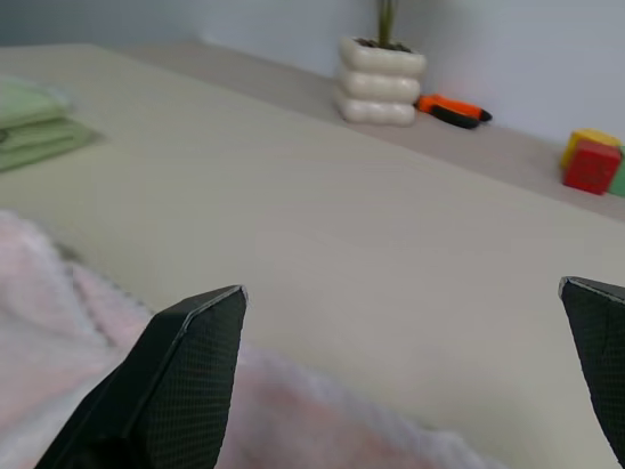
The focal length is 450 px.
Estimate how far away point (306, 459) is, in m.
0.154
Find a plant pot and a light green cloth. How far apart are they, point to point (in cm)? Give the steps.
Plant pot: pixel (379, 86), depth ~ 50.2 cm
Light green cloth: pixel (31, 143), depth ~ 30.8 cm
Gap in the image plane ~ 27.6 cm
Depth gap = 50.2 - 30.8 = 19.4 cm
Total distance = sqrt(gap in the image plane**2 + depth gap**2) = sqrt(27.6**2 + 19.4**2) = 33.7 cm
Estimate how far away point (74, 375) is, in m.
0.167
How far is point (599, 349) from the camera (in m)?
0.087
